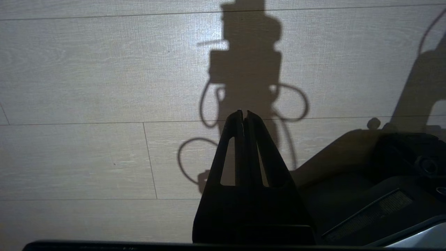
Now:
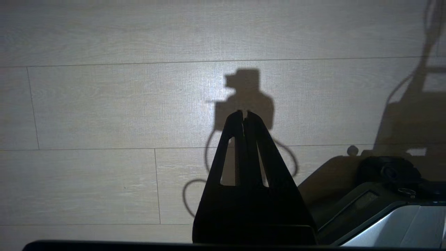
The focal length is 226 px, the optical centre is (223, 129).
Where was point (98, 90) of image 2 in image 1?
[65, 53]
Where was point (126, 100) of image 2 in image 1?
[102, 65]
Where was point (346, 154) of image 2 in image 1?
[366, 127]
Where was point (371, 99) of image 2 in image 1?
[408, 61]
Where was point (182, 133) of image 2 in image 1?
[174, 104]
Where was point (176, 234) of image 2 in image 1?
[175, 208]
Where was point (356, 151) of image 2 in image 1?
[378, 124]
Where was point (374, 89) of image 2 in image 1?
[414, 49]
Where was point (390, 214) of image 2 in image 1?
[429, 229]
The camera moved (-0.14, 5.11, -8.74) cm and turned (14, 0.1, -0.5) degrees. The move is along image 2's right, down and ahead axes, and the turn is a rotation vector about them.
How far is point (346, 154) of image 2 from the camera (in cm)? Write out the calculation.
Same point in image 1: (366, 127)
Lens distortion: small
Corrected for the turn = (366, 127) rotated by (-14, -0.1, 0.5) degrees = (369, 185)
Shift in y = 185 − 154 = 31 px
Pixels from centre = 185 − 129 = 56 px
Depth = (focal length × move down − pixels from centre × move ahead) ÷ shift = (226 × 5.11 − 56 × (-8.74)) ÷ 31 = (1154.86 − (-489.44)) ÷ 31 = 1644.3 ÷ 31 = 53.0 cm
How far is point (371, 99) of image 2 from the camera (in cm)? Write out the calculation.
Same point in image 1: (408, 61)
Lens distortion: small
Corrected for the turn = (408, 61) rotated by (-14, -0.1, 0.5) degrees = (400, 120)
Shift in x = 400 − 371 = 29 px
Pixels from centre = 400 − 223 = 177 px
Depth = (focal length × move right − pixels from centre × move ahead) ÷ shift = (226 × (-0.14) − 177 × (-8.74)) ÷ 29 = (-31.64 − (-1546.98)) ÷ 29 = 1515.34 ÷ 29 = 52.3 cm
